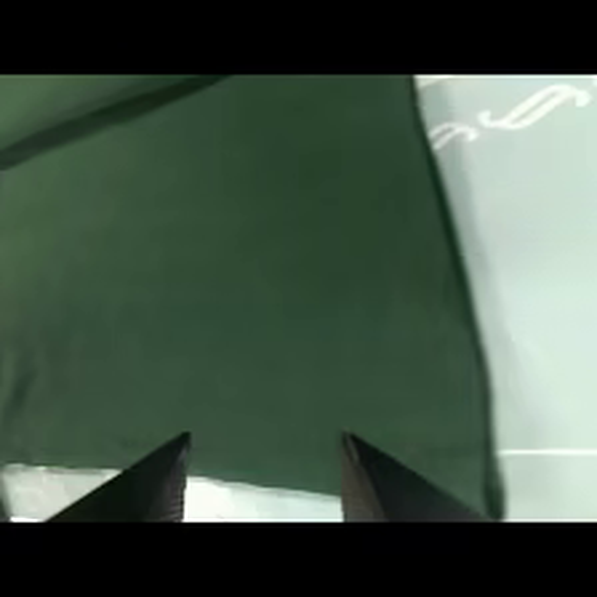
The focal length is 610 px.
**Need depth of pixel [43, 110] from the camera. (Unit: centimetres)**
Roughly 33.8 centimeters

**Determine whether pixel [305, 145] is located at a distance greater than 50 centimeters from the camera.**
No

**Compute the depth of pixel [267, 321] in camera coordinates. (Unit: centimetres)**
Roughly 27.7 centimeters

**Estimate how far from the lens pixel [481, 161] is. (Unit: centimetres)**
Roughly 21.3 centimeters

